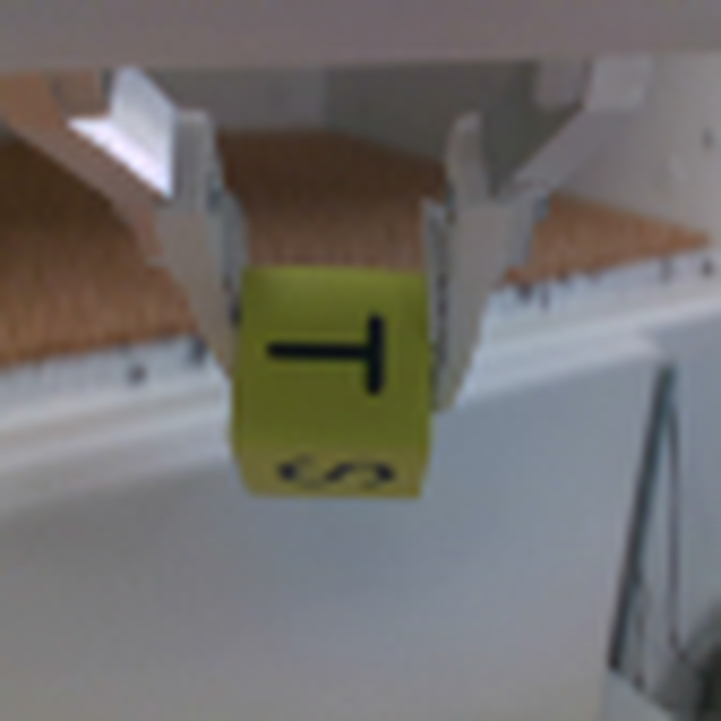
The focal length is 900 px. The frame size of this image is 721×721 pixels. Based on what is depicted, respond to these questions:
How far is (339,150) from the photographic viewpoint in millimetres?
501

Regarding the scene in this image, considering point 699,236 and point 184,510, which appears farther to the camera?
point 699,236

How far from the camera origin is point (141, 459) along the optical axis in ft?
0.703

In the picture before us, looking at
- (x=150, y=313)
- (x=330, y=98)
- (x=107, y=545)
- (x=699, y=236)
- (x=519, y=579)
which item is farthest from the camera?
(x=330, y=98)

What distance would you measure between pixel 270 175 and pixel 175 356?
206mm

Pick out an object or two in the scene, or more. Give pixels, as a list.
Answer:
- yellow block (330, 381)

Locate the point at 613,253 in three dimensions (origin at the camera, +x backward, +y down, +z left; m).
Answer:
(-0.341, -0.041, -0.092)

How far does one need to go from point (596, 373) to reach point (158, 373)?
5.53 inches

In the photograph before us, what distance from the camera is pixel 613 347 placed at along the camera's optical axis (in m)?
0.298

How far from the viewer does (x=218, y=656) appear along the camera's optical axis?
0.784 feet

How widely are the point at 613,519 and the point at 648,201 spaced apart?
145 mm

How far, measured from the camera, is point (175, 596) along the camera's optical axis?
0.226 m

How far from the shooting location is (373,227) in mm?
355

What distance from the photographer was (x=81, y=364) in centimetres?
22.8

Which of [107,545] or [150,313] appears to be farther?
[150,313]

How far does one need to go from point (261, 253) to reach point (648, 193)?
0.178 meters

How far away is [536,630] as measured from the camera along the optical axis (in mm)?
320

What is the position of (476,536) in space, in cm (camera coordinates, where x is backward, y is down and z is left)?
(-28.8, 5.6, -3.4)
